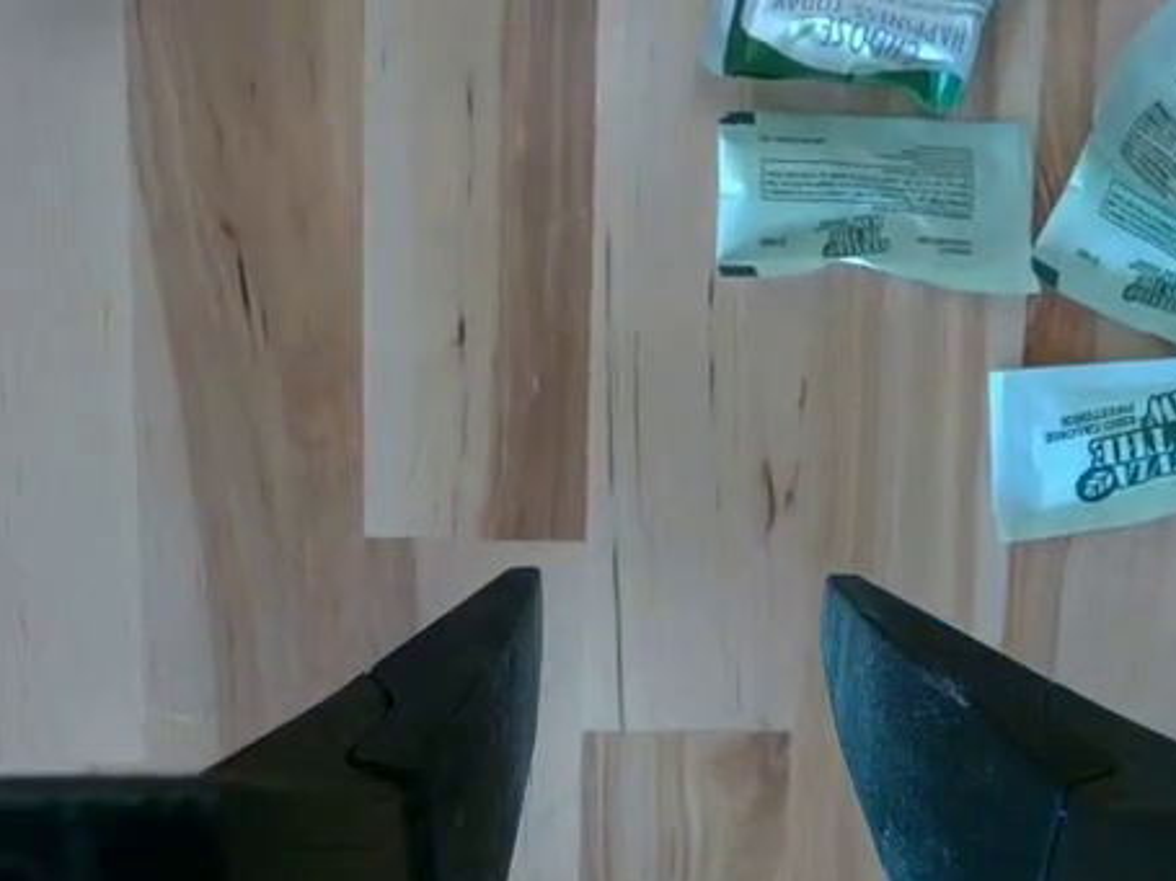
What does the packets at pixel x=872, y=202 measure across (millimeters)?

30 millimeters

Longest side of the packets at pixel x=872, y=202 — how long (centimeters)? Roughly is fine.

6 centimeters

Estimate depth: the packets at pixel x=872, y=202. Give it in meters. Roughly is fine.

0.16 meters

